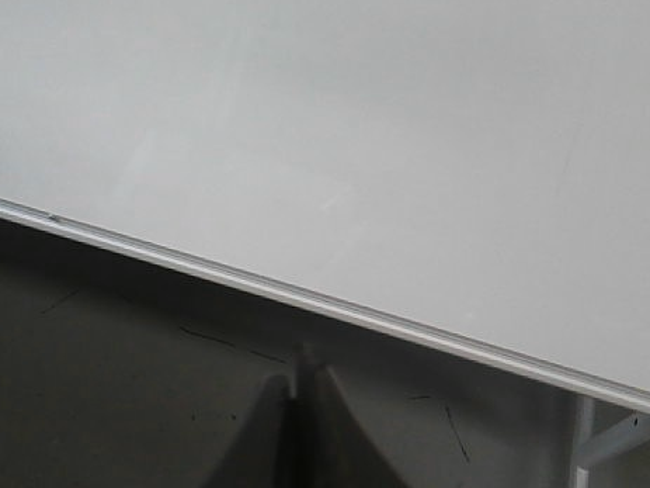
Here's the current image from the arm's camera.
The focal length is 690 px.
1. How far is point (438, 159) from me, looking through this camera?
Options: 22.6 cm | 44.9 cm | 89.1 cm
44.9 cm
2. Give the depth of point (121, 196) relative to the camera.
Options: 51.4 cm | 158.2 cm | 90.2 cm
51.4 cm
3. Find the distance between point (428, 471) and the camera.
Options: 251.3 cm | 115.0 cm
115.0 cm
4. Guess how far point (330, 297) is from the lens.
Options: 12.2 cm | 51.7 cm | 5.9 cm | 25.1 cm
51.7 cm
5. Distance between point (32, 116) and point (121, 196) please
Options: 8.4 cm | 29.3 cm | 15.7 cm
8.4 cm
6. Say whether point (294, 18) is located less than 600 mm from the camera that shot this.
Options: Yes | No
Yes
